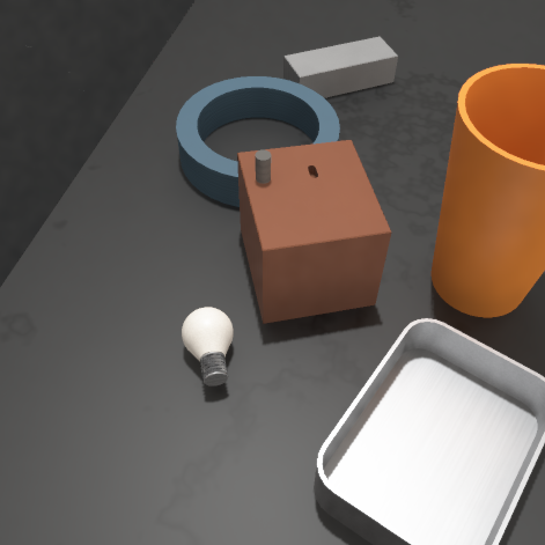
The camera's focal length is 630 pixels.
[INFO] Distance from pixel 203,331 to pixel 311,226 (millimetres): 71 millimetres
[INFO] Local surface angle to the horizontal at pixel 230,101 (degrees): 90 degrees
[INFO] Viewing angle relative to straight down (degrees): 39 degrees
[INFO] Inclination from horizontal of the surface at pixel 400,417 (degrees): 0 degrees
